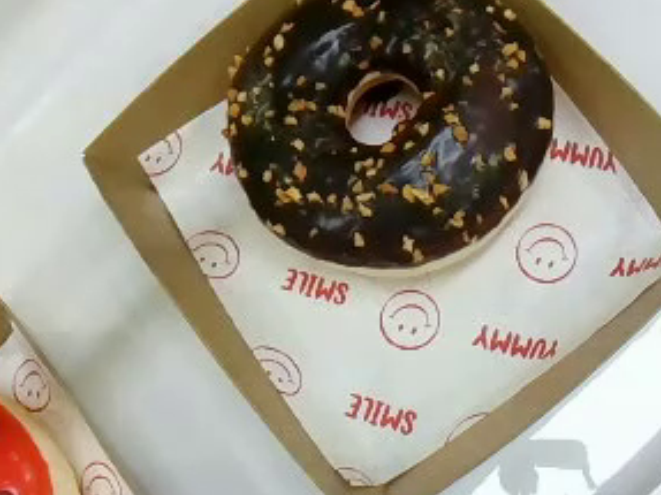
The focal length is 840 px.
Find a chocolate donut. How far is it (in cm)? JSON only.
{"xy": [411, 199], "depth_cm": 21.2}
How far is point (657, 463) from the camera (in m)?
0.214
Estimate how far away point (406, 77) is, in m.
0.228
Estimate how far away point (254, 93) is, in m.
0.233
